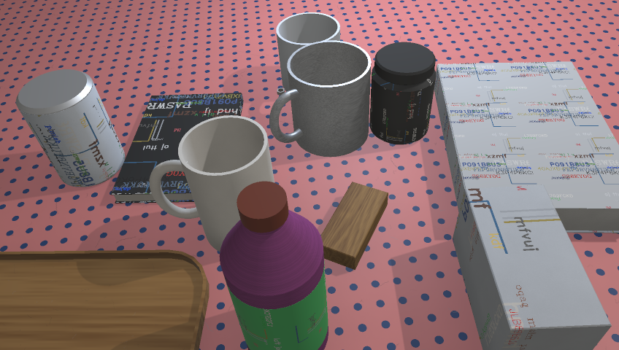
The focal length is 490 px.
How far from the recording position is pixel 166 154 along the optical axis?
0.555 m

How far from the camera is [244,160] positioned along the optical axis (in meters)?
0.479

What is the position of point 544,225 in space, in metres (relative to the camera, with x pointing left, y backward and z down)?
(-0.184, -0.385, 0.040)

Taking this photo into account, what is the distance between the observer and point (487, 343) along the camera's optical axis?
0.379m

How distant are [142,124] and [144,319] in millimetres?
260

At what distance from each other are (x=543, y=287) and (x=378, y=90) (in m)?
0.260

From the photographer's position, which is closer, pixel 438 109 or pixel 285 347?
pixel 285 347

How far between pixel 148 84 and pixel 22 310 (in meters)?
0.347

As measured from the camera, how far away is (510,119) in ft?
1.741

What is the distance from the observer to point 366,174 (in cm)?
53.5

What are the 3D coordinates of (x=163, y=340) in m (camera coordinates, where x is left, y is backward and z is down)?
(0.121, -0.409, 0.138)

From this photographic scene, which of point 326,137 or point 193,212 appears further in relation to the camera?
point 326,137

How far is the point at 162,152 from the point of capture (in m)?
0.558

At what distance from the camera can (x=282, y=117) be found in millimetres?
613

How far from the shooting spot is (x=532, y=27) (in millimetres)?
727

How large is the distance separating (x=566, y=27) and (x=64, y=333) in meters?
0.747

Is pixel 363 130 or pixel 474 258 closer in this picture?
pixel 474 258

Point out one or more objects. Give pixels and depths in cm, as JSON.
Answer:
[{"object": "mug", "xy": [326, 107], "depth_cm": 50.7}, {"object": "box", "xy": [524, 273], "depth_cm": 35.6}, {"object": "book", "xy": [531, 137], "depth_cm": 50.9}, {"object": "block", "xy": [353, 224], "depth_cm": 46.2}]
